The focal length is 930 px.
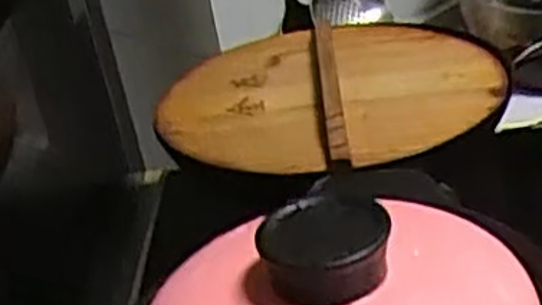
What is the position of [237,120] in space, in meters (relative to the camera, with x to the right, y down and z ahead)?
(-0.028, -0.028, 0.806)

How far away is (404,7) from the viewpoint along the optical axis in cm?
115.8

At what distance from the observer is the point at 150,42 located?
3.814 feet

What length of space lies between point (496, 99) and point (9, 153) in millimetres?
526

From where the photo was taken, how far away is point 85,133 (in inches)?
40.20

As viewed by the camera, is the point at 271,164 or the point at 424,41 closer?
the point at 271,164

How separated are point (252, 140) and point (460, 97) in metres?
0.183

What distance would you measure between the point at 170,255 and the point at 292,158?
0.308 metres

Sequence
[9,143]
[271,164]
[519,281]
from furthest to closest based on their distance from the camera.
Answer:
[9,143] → [271,164] → [519,281]

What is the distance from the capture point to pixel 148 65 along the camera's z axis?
120.1 cm

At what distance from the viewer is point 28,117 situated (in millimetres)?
1003

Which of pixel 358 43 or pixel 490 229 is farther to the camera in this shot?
pixel 358 43

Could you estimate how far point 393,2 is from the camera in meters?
1.137

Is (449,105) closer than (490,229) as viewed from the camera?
No

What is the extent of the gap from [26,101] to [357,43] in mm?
345

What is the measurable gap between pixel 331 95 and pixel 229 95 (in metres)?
0.118

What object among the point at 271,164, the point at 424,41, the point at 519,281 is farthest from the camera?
the point at 424,41

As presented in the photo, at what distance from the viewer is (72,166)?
103.3 centimetres

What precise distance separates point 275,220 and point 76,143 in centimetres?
64.7

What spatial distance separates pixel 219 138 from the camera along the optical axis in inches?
30.61

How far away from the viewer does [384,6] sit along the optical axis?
3.729 feet

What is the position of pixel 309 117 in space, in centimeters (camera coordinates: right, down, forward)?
(3.3, -3.0, 78.9)

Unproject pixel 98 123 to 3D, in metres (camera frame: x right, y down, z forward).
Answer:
(-0.182, -0.031, 1.019)
